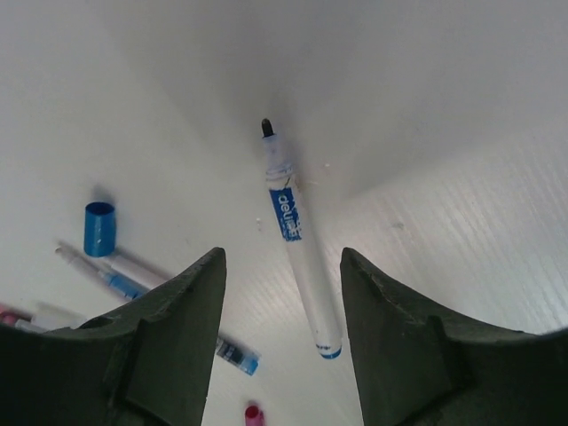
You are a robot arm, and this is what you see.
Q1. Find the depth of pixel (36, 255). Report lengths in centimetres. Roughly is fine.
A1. 23 centimetres

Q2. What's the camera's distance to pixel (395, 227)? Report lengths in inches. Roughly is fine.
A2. 7 inches

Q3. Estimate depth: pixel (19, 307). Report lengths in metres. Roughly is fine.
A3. 0.26 metres

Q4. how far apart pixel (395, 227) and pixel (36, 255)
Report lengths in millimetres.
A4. 234 millimetres

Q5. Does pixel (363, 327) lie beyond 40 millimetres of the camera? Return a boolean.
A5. true

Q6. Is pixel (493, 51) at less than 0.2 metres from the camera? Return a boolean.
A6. true

